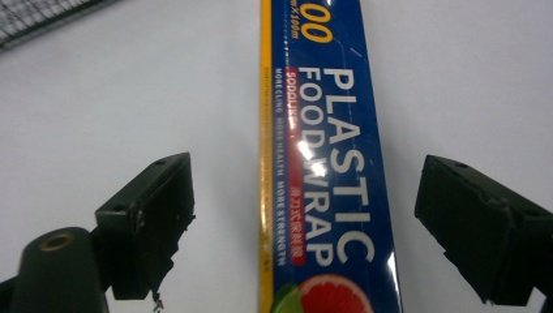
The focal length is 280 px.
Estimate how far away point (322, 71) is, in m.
0.132
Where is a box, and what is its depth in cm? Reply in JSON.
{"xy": [328, 257], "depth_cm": 10.6}
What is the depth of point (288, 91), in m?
0.128
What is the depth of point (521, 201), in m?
0.067
